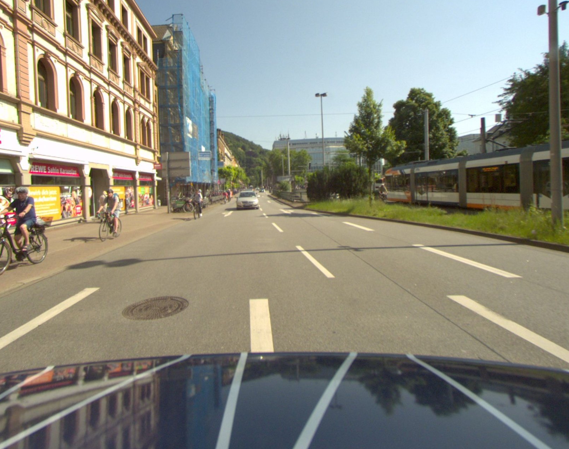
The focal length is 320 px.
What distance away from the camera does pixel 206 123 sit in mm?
44951

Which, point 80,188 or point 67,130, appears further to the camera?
point 80,188

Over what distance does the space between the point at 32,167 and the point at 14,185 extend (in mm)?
1347

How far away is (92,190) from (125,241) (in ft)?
30.8

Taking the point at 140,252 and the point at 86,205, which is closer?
the point at 140,252

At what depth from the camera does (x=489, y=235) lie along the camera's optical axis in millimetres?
10572

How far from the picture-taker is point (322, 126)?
125 feet

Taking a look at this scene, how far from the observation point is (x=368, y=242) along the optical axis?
9.99 meters

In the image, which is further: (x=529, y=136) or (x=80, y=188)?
(x=529, y=136)

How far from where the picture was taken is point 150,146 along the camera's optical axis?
85.8 ft

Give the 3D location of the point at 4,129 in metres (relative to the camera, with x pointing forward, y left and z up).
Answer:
(9.82, 9.76, 3.25)

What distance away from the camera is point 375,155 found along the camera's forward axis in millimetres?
19341

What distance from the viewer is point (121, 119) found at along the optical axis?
19968mm

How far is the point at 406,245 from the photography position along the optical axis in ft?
31.5

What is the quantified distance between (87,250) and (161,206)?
24807 mm

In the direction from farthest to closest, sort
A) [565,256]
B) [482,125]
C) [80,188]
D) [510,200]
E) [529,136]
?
[482,125]
[529,136]
[510,200]
[80,188]
[565,256]

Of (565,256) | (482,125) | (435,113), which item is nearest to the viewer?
(565,256)

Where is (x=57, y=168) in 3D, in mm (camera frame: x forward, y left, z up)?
(13404, 10456, 2549)

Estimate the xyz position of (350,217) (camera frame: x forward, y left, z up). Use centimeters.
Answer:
(1808, -340, 48)

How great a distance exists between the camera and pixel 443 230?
12.2m

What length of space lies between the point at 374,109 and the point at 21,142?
17437mm

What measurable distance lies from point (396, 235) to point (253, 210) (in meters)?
13.9

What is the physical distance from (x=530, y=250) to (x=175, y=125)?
31030 mm
